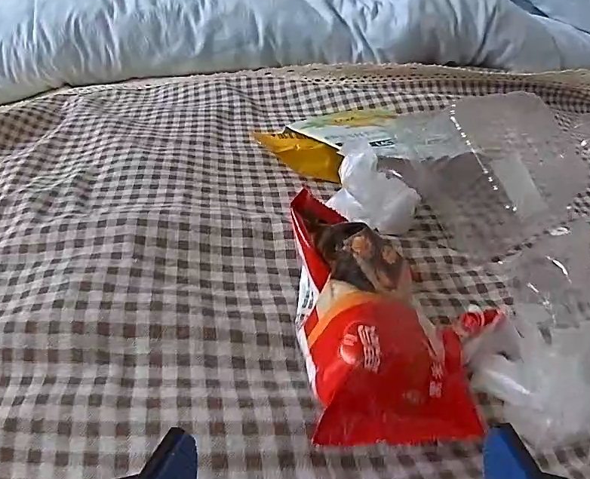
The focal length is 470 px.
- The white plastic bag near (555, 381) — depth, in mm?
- 184 millimeters.
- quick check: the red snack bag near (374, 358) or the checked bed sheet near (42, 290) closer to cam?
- The red snack bag.
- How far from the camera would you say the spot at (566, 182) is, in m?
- 0.281 meters.
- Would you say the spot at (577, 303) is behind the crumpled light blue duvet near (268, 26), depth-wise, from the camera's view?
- No.
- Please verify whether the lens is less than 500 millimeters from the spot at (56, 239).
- Yes.
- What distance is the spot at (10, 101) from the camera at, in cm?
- 57.8 centimeters.
